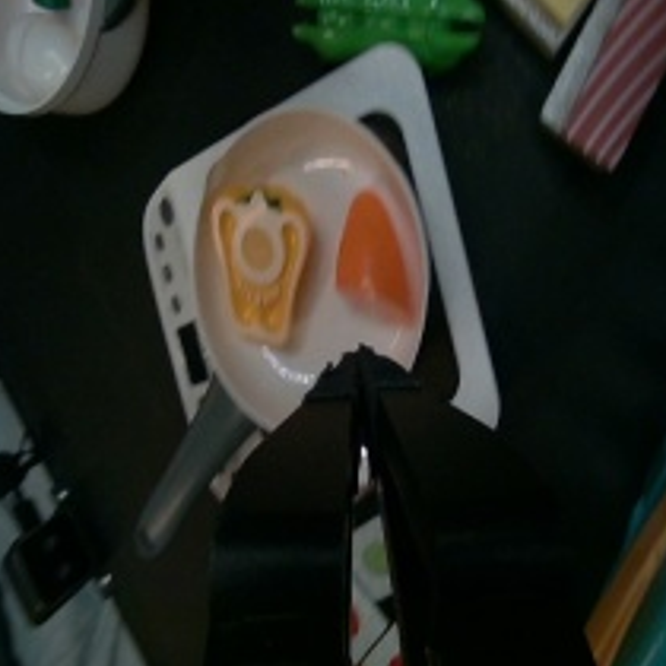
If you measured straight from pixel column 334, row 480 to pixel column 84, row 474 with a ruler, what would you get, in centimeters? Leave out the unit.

31.8

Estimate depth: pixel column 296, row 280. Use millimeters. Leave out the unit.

242

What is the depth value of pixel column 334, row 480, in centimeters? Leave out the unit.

8.3

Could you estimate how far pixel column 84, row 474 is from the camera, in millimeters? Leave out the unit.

345

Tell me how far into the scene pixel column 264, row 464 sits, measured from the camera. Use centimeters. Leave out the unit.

8.7

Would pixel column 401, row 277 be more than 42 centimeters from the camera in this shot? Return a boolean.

False

